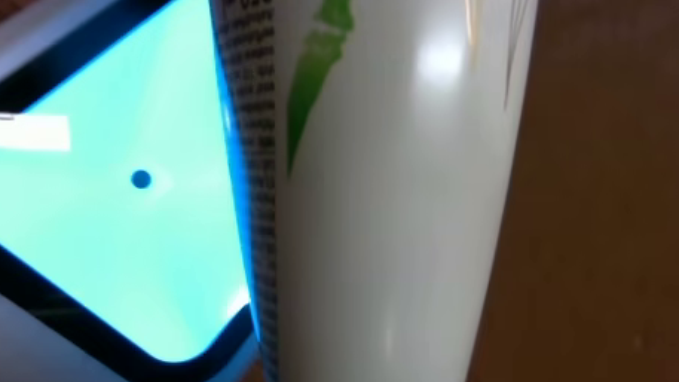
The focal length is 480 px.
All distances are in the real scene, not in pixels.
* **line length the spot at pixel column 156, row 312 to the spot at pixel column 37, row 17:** 63 millimeters
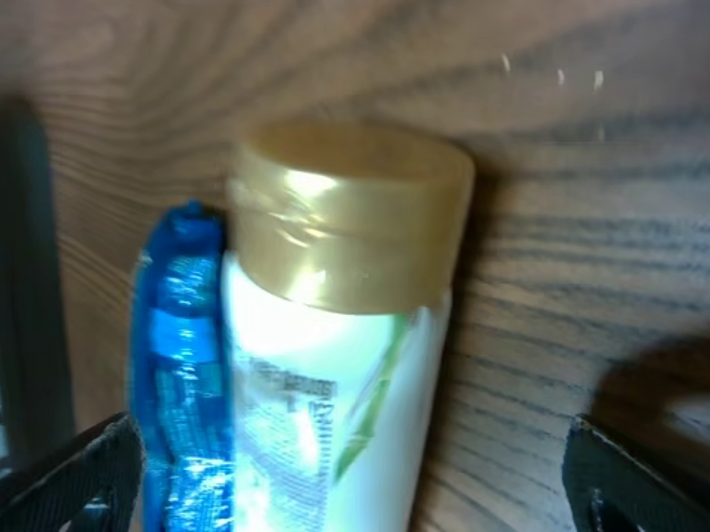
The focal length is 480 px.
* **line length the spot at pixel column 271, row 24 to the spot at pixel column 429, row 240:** 102 millimeters
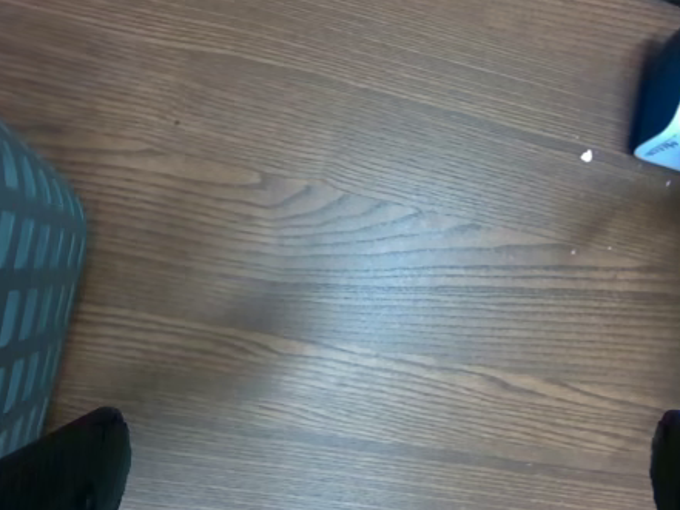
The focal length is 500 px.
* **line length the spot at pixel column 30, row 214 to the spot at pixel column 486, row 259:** 323 millimeters
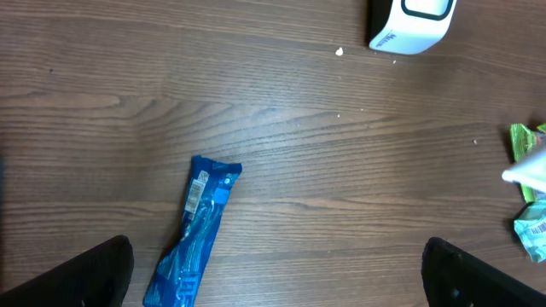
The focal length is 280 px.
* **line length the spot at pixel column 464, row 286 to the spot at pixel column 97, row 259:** 100 millimeters
